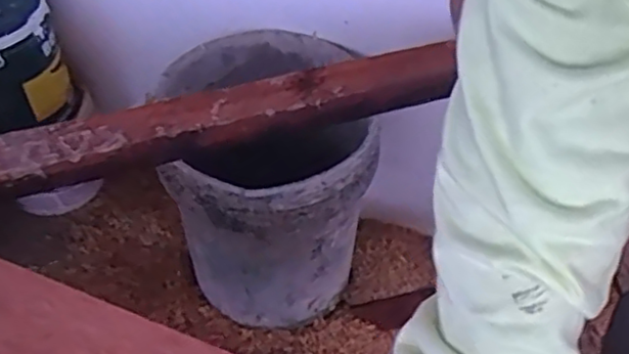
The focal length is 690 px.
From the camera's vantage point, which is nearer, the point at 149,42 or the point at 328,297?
the point at 328,297

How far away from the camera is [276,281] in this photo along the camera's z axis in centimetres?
96.0

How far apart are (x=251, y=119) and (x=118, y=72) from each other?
62.2 cm

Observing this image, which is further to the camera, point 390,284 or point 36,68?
point 390,284

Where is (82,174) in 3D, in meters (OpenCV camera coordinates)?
(-0.226, -0.003, 0.674)

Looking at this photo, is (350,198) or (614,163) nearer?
(614,163)

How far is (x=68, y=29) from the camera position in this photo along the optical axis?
113.0 centimetres

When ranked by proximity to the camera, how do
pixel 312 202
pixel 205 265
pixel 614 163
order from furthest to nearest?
pixel 205 265
pixel 312 202
pixel 614 163

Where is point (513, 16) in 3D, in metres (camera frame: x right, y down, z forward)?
(0.078, -0.063, 0.268)

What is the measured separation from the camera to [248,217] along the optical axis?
82.8 centimetres

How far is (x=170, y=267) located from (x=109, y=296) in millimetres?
106

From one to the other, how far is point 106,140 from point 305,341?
54.0 cm

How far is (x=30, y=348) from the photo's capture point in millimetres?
495

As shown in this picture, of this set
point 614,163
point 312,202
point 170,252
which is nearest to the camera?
point 614,163

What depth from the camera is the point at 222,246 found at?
0.897 metres

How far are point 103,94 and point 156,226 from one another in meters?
0.263

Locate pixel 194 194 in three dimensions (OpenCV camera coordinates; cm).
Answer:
(-14.5, 2.2, 83.8)

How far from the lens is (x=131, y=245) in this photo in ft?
3.885

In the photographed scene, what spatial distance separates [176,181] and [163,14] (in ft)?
1.401

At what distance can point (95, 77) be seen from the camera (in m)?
1.226

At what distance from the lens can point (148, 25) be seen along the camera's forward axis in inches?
46.33

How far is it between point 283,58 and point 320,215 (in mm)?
281

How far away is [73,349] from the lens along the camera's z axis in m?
0.497
